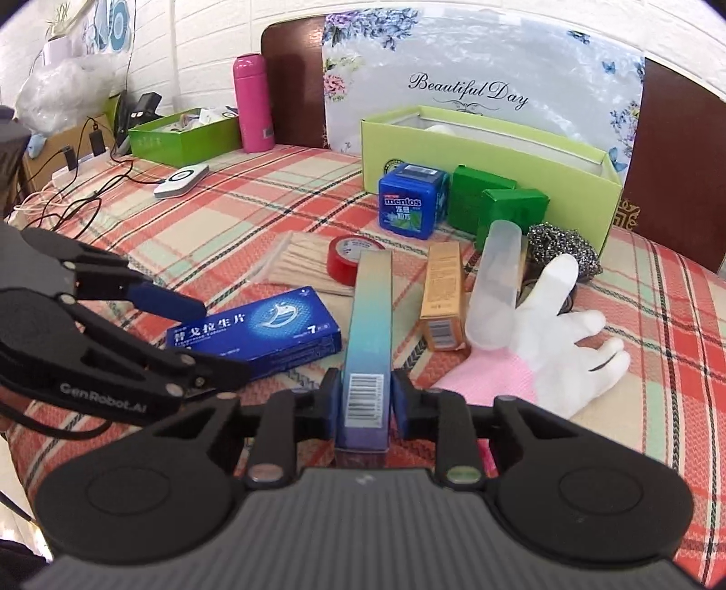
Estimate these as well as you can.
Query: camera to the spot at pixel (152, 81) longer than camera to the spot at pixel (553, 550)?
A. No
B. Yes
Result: B
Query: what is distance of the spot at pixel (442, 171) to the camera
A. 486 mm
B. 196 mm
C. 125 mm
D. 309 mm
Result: D
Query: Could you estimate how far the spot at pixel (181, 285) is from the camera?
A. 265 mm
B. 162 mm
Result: A
